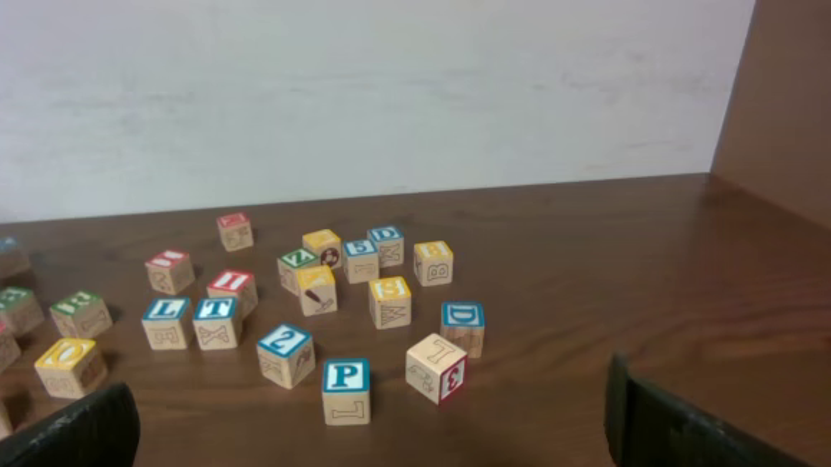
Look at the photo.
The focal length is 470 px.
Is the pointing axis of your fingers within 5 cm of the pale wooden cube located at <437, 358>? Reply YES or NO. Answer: NO
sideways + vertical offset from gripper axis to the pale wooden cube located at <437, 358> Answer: The gripper should go 4.5 cm right and 11.9 cm down.
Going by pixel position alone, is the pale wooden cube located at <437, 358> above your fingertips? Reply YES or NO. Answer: YES.
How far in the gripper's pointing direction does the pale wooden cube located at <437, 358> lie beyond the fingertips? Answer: 18.2 cm in the pointing direction.
